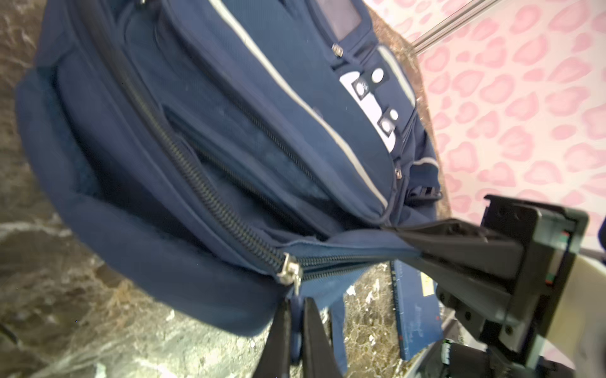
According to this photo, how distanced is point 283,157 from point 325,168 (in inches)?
1.41

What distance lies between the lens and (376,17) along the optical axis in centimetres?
52.9

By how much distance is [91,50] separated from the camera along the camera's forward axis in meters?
0.100

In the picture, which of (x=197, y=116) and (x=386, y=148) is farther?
(x=386, y=148)

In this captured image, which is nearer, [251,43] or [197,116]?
[197,116]

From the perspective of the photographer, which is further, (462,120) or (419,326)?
(462,120)

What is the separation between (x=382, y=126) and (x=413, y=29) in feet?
1.861

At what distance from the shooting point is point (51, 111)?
10.2 cm

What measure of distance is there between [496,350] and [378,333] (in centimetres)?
20.8

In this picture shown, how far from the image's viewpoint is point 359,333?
29.4 cm

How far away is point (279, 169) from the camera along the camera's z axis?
0.153 metres

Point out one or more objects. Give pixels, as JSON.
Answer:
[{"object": "metal slider", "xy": [290, 266]}]

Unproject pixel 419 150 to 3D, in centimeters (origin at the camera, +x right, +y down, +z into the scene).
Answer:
(18.9, -5.5, 32.5)

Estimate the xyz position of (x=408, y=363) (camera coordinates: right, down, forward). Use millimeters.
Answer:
(188, 275, 354)

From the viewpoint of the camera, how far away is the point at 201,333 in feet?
0.575

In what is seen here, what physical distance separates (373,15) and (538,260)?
0.596 meters

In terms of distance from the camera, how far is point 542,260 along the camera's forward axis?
120mm

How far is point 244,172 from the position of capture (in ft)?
0.467
